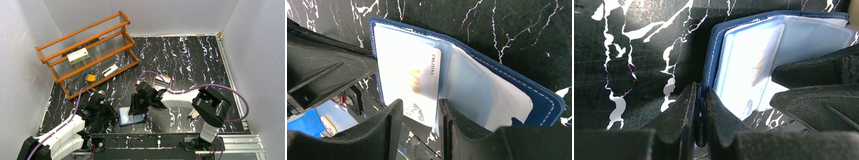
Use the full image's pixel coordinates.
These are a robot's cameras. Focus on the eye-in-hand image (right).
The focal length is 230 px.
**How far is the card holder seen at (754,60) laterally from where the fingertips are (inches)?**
Something like 1.5 inches to the right.

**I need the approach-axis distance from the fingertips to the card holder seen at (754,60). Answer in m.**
About 0.025 metres along the axis.

